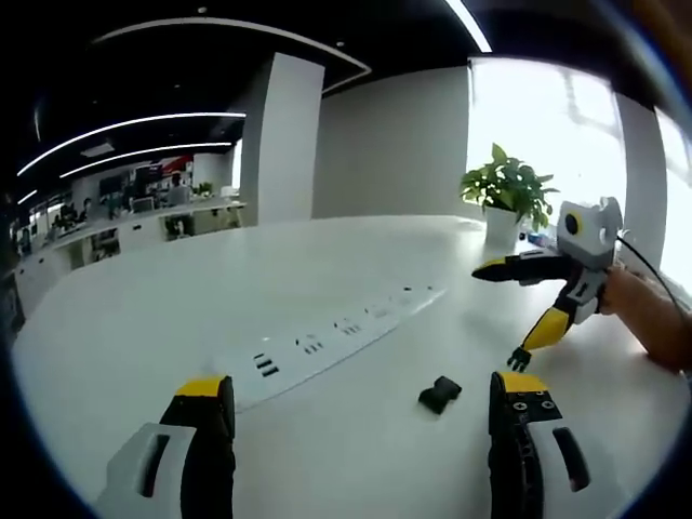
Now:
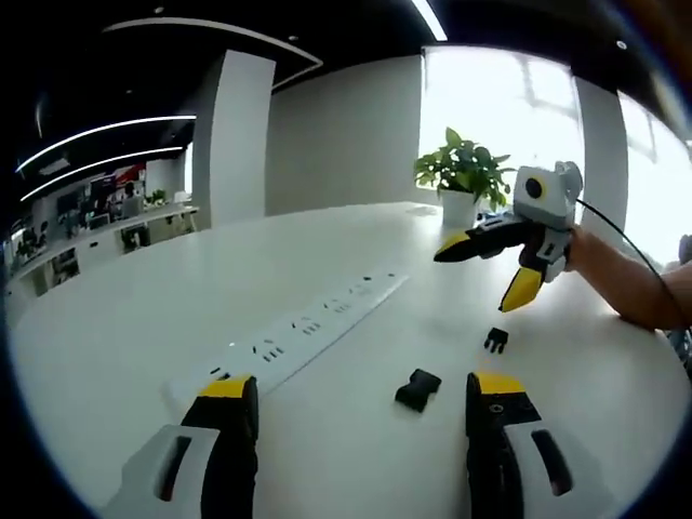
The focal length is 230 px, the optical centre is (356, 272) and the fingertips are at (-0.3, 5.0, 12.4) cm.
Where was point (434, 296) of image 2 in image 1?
[469, 311]
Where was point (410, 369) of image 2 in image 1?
[436, 376]
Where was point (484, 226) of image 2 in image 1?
[523, 255]
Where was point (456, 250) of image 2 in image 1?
[495, 270]
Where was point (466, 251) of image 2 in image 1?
[504, 274]
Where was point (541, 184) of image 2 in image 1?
[578, 221]
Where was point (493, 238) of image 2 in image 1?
[532, 267]
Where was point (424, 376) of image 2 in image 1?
[447, 383]
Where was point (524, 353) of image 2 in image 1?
[545, 376]
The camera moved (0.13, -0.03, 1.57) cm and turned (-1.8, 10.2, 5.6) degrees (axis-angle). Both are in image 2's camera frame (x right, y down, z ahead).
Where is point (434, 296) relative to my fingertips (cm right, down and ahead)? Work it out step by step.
Match in image 1: (469, 311)
Lens distortion: too large to triangulate
Estimated depth ≈ 25.9 cm
Right of the camera ≈ 9.1 cm
Down from the camera ≈ 2.9 cm
From the fingertips = (right, down, depth) - fingertips = (9.1, 2.9, 25.9) - (-0.3, 5.0, 12.4) = (9.4, -2.1, 13.5) cm
Would the fingertips close on that exact spot? no
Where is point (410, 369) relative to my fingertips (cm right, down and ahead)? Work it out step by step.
Match in image 1: (436, 376)
Lens distortion: too large to triangulate
Estimated depth ≈ 15.3 cm
Right of the camera ≈ 3.9 cm
Down from the camera ≈ 7.1 cm
From the fingertips = (right, down, depth) - fingertips = (3.9, 7.1, 15.3) - (-0.3, 5.0, 12.4) = (4.2, 2.1, 2.9) cm
Would the fingertips close on that exact spot? no
